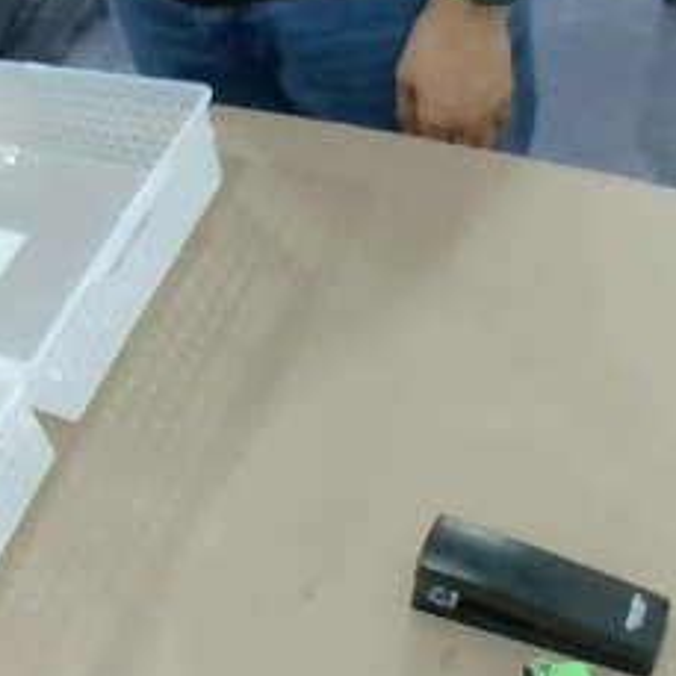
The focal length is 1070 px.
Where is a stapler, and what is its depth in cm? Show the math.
Position in the image: (544, 594)
Edge pixels: (421, 559), (664, 634)
Span in the image = √((664 - 421)² + (634 - 559)²) = 254 px
Physical span ≈ 11.2 cm
Depth = focal length × physical span / span in the image = 1070 × 11.2 / 254 = 47.2 cm
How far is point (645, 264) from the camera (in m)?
0.580
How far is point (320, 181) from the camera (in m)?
0.654
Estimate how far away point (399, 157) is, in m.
0.651
